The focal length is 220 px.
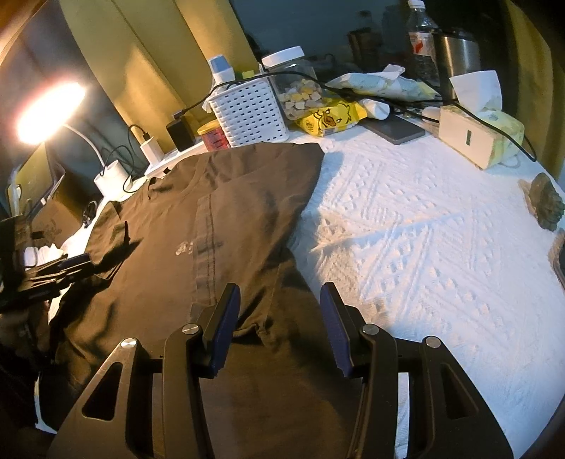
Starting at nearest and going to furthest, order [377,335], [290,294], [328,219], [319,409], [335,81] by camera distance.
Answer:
[377,335]
[319,409]
[290,294]
[328,219]
[335,81]

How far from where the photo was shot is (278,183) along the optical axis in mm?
230

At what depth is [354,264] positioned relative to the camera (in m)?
0.152

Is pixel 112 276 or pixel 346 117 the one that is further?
pixel 346 117

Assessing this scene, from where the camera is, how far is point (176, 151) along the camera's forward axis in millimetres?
402

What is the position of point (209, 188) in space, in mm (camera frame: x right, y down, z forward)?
(-96, -57, 281)

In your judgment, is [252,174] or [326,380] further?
[252,174]

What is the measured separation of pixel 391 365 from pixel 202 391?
129 mm

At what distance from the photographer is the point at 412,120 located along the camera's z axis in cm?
25.5

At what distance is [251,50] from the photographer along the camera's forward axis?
27.1 centimetres

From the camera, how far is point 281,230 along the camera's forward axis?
0.177 meters

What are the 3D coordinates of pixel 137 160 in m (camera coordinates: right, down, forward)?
(-0.350, -0.171, 0.431)

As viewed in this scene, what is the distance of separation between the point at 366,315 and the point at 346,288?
0.99 inches

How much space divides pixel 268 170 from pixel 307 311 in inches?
6.85

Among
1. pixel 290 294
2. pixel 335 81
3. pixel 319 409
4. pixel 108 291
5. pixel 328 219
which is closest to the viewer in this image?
pixel 319 409

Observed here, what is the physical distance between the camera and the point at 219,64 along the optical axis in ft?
0.838

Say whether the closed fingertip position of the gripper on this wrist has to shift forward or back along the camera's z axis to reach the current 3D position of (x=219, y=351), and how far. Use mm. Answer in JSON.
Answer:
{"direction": "back", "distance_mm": 59}

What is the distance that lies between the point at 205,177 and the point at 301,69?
0.208 metres

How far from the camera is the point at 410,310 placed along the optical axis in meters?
0.115

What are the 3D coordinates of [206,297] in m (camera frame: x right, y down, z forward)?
(-0.061, 0.056, 0.166)

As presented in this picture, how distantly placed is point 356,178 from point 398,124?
13.5 centimetres

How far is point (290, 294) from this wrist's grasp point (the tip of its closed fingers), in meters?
0.012

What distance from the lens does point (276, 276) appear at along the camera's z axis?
14.8 centimetres

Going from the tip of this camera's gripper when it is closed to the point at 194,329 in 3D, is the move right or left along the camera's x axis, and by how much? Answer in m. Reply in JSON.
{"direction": "left", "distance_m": 0.034}

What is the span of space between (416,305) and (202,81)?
0.476 meters

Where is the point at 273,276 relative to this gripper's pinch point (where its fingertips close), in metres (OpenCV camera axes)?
(-0.006, -0.004, 0.020)

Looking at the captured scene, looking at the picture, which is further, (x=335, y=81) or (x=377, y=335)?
(x=335, y=81)
